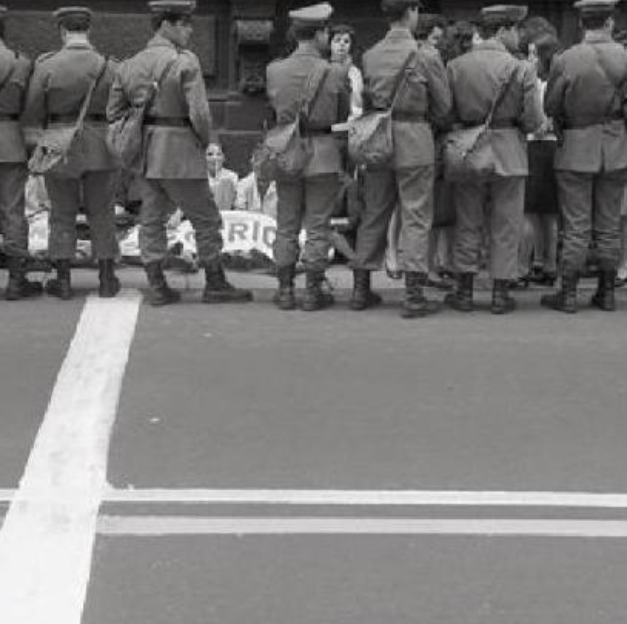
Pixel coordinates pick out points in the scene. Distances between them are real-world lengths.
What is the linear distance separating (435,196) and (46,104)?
8.91 feet

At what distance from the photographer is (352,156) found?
874cm

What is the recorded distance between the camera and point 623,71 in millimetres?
8871

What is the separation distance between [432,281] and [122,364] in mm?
3269

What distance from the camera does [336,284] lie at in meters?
10.1

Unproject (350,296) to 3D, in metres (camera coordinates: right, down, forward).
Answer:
(0.26, -0.11, 9.64)

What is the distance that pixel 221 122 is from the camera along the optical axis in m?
12.4

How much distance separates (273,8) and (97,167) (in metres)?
3.95

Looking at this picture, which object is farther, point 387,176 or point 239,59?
point 239,59

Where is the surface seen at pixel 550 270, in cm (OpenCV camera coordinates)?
(176, -31, 1018)

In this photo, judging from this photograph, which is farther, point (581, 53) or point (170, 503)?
point (581, 53)

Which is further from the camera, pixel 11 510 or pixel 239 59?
pixel 239 59

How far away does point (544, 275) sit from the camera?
10183 mm

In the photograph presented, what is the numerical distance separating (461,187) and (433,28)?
1645mm

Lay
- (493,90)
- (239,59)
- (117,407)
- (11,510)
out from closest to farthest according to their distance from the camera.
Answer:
(11,510) < (117,407) < (493,90) < (239,59)

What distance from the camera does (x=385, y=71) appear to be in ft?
28.5

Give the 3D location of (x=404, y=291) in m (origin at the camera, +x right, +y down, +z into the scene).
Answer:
(0.64, -0.14, 9.68)

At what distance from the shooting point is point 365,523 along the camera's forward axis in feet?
17.3

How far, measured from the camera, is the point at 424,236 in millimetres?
8943

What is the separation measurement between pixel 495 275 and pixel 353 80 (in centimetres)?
222

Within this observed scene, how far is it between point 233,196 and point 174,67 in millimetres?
2362

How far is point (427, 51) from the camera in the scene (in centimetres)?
865

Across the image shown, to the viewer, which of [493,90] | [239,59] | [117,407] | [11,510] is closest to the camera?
[11,510]
